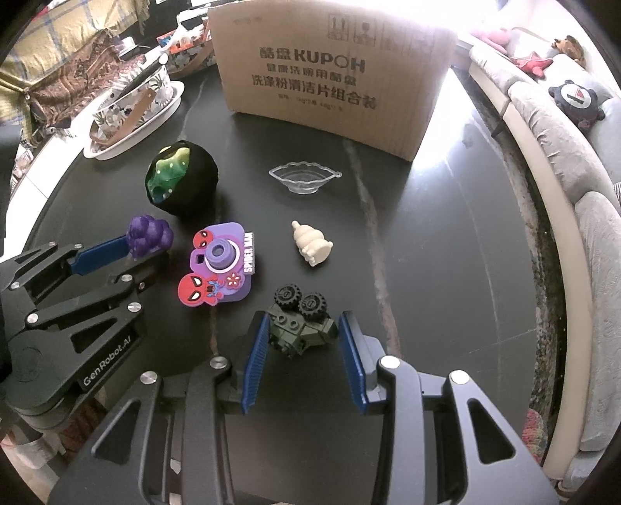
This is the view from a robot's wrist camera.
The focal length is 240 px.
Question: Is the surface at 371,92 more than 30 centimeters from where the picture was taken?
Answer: No

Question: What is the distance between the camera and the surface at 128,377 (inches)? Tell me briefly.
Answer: The surface at 128,377 is at a depth of 5.2 inches.

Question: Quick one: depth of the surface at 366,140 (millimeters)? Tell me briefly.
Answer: The z-distance from the camera to the surface at 366,140 is 216 millimeters.

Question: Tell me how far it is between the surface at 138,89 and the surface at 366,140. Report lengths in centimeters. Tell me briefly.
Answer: The straight-line distance between the surface at 138,89 and the surface at 366,140 is 32.3 centimeters.

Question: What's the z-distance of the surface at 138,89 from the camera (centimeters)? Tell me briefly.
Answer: From the lens, the surface at 138,89 is about 21.7 centimeters away.

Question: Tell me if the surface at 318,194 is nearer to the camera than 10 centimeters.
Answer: No

